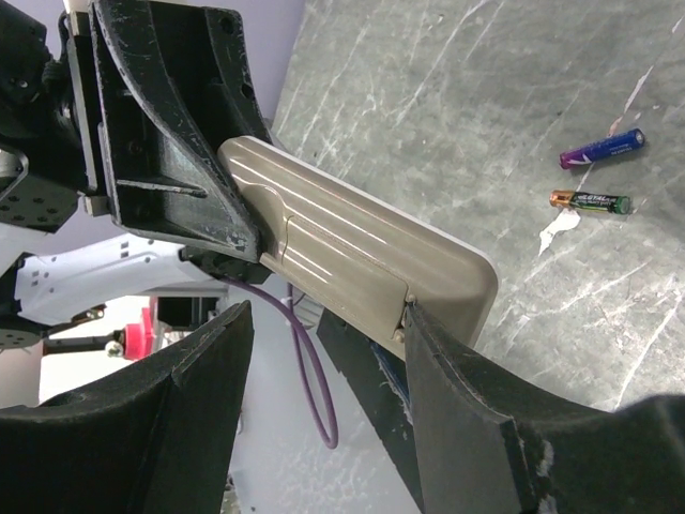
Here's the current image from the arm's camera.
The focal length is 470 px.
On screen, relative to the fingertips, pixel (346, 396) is lower.
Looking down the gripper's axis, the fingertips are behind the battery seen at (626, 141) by 12 cm.
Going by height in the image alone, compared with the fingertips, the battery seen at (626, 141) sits higher.
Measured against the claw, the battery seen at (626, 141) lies right.
